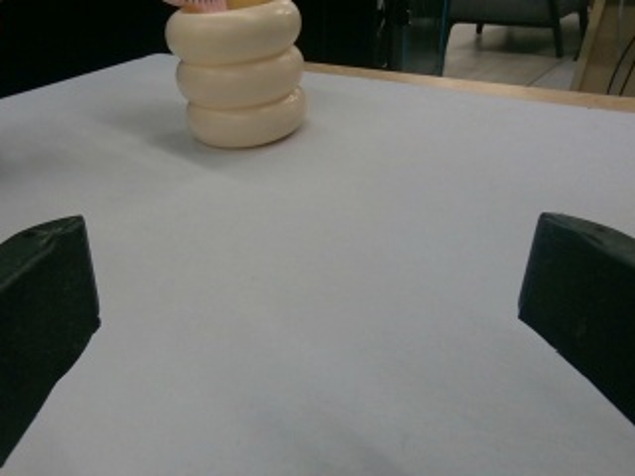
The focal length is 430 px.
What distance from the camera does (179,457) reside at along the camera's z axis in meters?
0.139

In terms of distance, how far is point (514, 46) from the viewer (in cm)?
328.2

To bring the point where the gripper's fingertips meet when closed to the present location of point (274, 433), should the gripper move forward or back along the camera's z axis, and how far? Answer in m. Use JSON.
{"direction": "forward", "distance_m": 0.033}

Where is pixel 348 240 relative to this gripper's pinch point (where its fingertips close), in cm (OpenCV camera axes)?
(1.8, -0.5, 12.1)

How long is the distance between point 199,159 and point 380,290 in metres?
0.198

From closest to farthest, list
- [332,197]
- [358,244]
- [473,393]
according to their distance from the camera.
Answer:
[473,393] → [358,244] → [332,197]

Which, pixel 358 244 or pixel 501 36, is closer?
pixel 358 244

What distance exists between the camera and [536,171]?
0.930 feet

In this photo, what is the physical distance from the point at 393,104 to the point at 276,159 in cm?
14.4

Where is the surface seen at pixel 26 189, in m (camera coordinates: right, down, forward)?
(-0.222, -0.037, 0.309)

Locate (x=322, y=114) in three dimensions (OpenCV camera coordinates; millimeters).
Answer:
(4, -113, 394)

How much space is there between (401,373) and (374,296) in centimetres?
4.2

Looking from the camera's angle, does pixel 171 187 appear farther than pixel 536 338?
Yes

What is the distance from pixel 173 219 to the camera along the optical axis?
0.861 ft

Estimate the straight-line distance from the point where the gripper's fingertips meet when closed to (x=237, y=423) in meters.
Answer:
0.074

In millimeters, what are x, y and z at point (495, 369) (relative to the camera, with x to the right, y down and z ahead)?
(64, 48, 163)

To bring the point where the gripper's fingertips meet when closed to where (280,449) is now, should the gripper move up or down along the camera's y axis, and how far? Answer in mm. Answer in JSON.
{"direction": "down", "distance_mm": 63}

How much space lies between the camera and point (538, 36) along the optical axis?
11.412ft

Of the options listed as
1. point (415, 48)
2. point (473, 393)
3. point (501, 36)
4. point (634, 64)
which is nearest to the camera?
point (473, 393)

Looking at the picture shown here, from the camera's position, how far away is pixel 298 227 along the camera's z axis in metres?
0.247

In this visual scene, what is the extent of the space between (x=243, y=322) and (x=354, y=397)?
0.059 metres

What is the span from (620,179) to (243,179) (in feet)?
0.756

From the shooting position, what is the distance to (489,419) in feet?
0.484

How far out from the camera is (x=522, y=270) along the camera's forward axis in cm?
20.6

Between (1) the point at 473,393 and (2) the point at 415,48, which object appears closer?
(1) the point at 473,393

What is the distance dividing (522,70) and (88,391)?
10.313ft

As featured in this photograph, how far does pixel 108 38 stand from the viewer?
0.807 m
